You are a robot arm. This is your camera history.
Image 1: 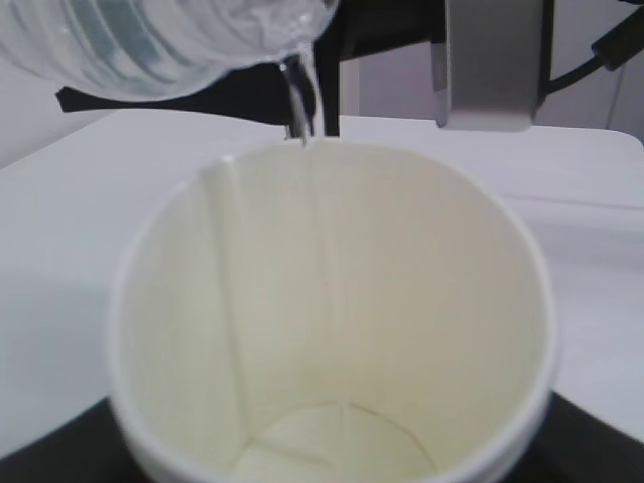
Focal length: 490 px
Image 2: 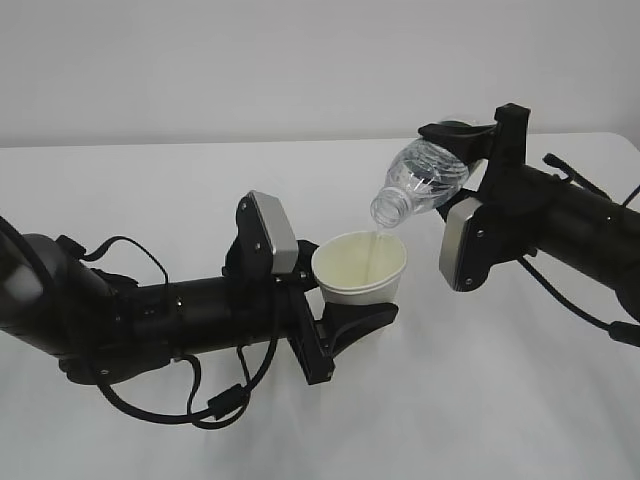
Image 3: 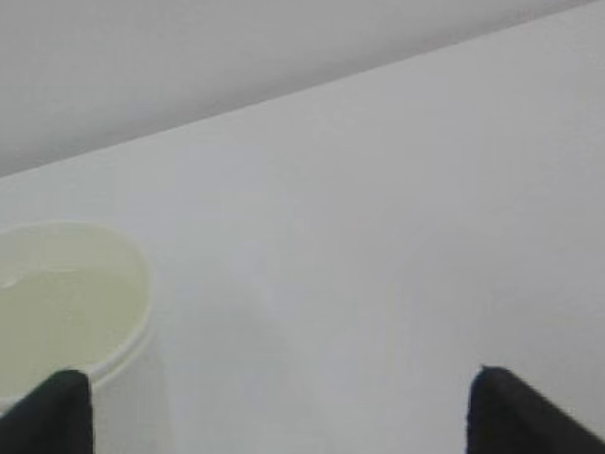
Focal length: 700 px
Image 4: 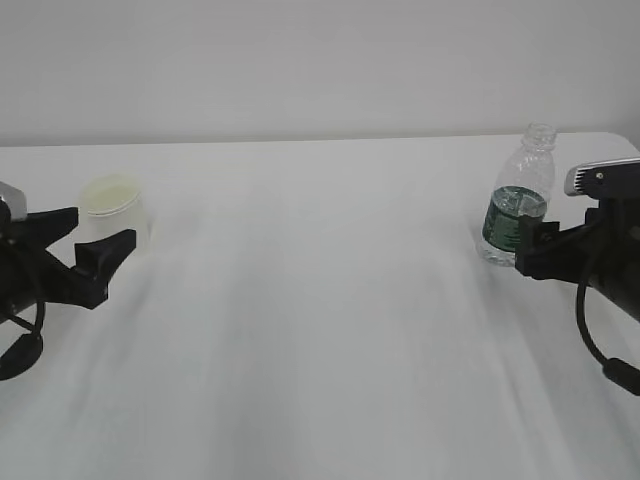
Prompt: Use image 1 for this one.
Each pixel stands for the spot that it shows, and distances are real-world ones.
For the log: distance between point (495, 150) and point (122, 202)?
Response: approximately 33.7 centimeters

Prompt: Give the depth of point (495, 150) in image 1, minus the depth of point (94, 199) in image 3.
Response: 8.7 centimeters

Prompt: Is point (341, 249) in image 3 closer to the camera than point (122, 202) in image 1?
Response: yes

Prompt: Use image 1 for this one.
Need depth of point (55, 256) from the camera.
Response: approximately 33.9 centimeters

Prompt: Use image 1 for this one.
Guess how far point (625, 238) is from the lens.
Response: approximately 32.9 centimeters

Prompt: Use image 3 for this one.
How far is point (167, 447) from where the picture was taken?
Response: approximately 24.4 centimeters

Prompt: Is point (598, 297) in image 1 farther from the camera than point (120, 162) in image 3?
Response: no

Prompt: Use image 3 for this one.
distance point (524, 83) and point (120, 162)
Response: approximately 26.3 centimeters

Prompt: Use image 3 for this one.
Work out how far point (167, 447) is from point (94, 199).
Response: approximately 18.0 centimeters

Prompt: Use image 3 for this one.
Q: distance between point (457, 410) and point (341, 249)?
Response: approximately 10.5 centimeters

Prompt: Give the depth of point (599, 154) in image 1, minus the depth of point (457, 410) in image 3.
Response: 19.8 centimeters

